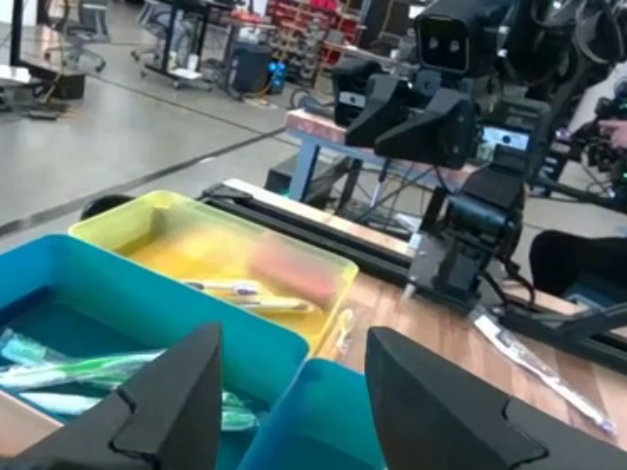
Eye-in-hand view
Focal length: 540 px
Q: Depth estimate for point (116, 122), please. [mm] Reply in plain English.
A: Measured from the camera, point (116, 122) is 4220 millimetres away.
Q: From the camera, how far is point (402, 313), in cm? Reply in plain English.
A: Point (402, 313) has a depth from the camera of 68.0 centimetres.
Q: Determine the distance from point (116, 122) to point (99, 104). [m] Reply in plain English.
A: Point (116, 122) and point (99, 104) sit about 0.502 metres from each other.
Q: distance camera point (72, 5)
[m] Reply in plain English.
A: The depth of point (72, 5) is 5.076 metres.
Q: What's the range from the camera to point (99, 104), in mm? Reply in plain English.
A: From where the picture was taken, point (99, 104) is about 4565 millimetres away.
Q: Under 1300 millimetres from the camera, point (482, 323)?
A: yes
